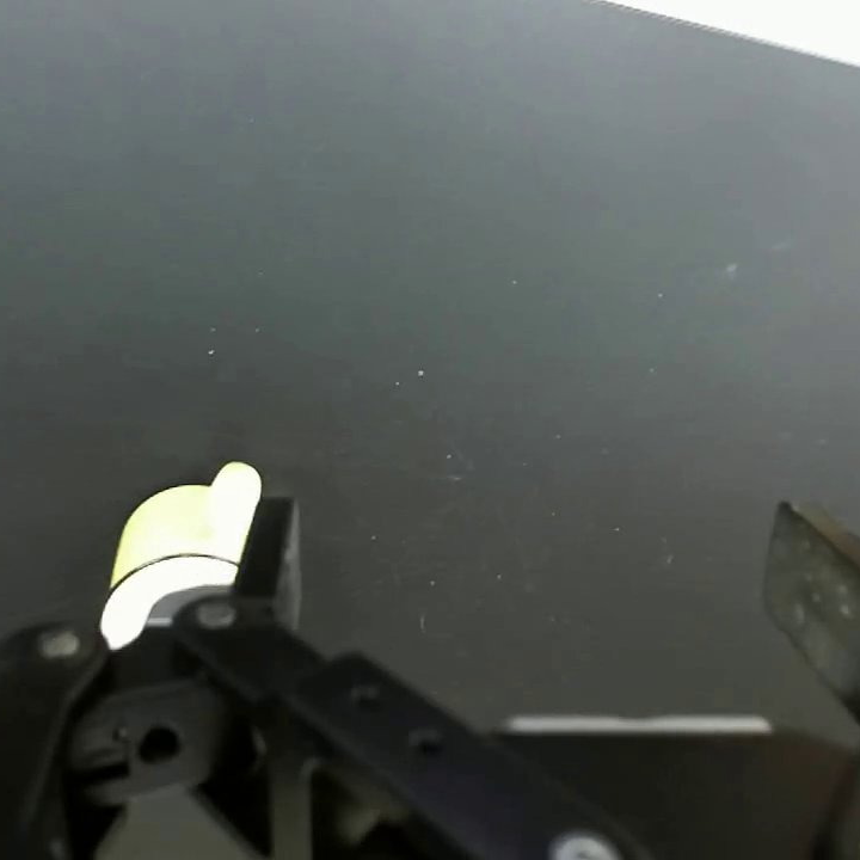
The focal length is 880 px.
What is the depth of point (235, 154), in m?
0.445
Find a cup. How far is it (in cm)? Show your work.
Location: (167, 532)
Edges: (108, 587), (258, 502)
Span in pixels = √((258 − 108)² + (587 − 502)²) = 172 px
Real span ≈ 9.1 cm
Distance from the camera = focal length × real span / span in pixels = 880 × 9.1 / 172 = 46.6 cm
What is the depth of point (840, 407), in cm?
57.5
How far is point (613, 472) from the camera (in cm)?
56.9
